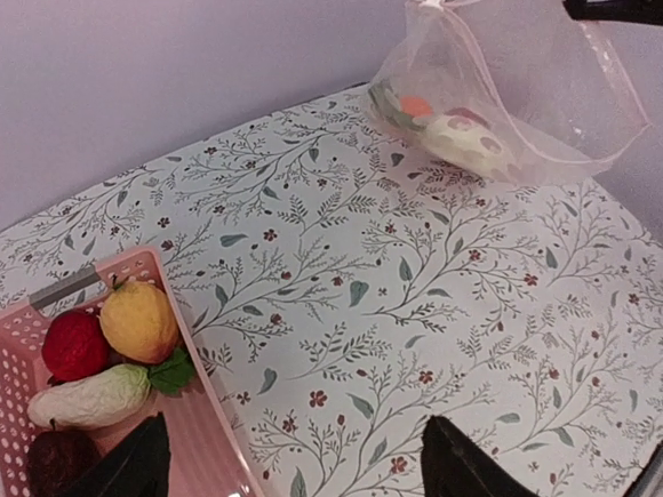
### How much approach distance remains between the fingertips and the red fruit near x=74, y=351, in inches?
about 6.8 inches

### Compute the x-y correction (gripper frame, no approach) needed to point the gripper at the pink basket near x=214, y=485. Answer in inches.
2.7 inches to the left, then 9.0 inches down

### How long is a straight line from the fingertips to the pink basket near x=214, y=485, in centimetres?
about 26.1 centimetres

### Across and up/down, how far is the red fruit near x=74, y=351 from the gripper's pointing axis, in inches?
7.9 inches to the left, then 5.4 inches down

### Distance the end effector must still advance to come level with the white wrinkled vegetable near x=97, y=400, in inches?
about 5.5 inches

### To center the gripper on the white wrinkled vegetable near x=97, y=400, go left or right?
left

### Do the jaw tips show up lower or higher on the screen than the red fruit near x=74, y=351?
lower

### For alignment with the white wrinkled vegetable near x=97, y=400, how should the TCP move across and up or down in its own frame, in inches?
6.8 inches to the left, then 6.5 inches down

